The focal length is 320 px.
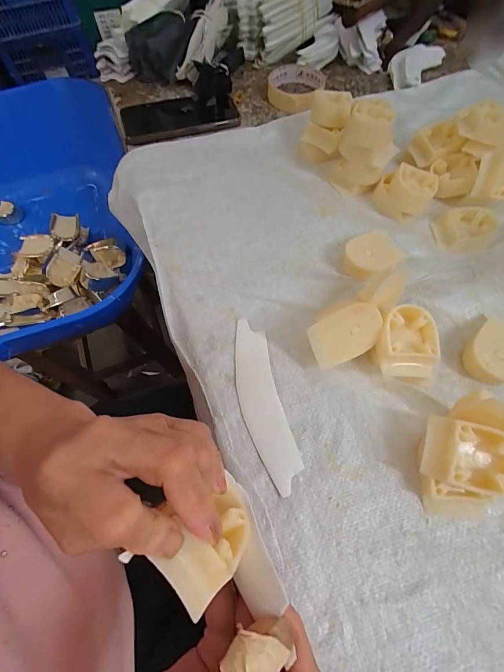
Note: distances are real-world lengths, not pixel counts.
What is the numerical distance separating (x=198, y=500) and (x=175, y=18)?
2.191 ft

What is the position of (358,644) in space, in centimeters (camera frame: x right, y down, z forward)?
(7.1, 20.7, 21.6)

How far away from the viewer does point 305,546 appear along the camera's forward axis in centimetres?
24.1

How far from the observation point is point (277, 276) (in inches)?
13.57

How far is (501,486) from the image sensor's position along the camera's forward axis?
0.219m

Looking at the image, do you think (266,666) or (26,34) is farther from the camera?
(26,34)

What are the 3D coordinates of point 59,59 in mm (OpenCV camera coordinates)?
(-894, -1282, 1496)

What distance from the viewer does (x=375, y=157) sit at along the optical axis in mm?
358

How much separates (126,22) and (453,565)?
0.763 meters

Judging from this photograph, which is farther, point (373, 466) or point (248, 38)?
point (248, 38)

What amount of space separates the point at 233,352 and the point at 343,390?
10.8 centimetres

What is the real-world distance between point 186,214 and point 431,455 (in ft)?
1.137

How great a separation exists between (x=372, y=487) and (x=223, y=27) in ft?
2.312

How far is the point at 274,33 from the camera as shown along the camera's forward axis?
53.8 cm

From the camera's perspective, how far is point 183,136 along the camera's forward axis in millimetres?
460

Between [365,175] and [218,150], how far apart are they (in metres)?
0.196

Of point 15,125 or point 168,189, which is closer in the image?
point 168,189

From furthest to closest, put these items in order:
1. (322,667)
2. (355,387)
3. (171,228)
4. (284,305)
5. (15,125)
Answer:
1. (15,125)
2. (171,228)
3. (284,305)
4. (355,387)
5. (322,667)

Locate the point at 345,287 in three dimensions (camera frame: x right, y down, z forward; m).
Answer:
(0.097, -0.051, 0.333)

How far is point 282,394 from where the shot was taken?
0.293m

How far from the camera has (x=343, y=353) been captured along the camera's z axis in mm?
281

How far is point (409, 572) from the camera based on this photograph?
0.234 m

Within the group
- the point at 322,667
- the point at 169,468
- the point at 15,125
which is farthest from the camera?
the point at 15,125
